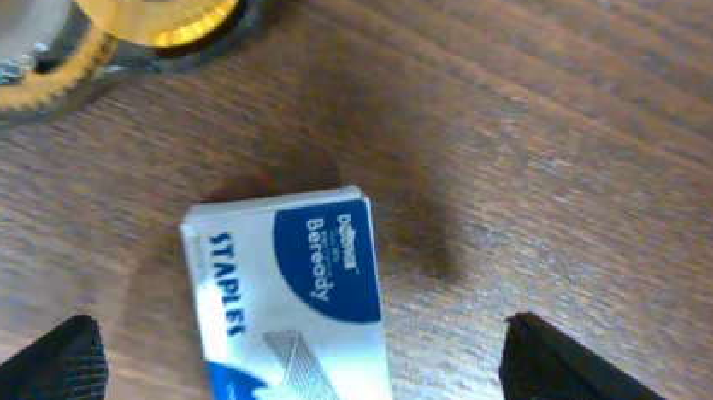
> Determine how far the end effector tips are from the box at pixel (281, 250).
1.8 centimeters
